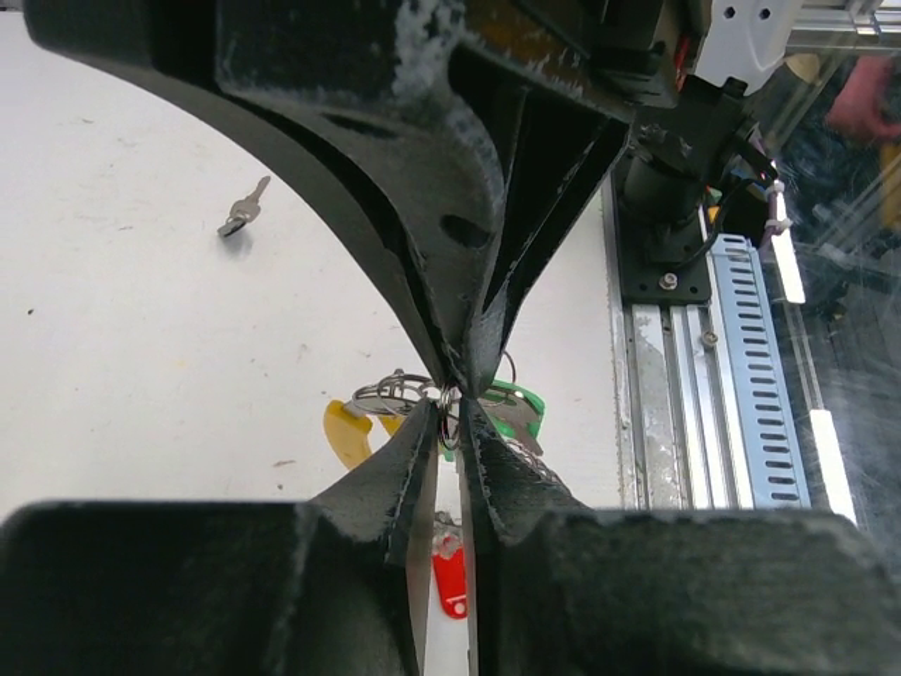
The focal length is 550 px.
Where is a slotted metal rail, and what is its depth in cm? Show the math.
Location: (746, 365)
Opposite edges: (732, 377), (782, 366)
Apparent span = √((782 - 732)² + (377 - 366)²) = 51 px
Physical span ≈ 4.0 cm
Depth = focal length · physical span / apparent span = 550 · 4.0 / 51 = 43.1 cm
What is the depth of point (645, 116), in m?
0.364
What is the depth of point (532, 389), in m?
0.405
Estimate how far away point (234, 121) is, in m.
0.074
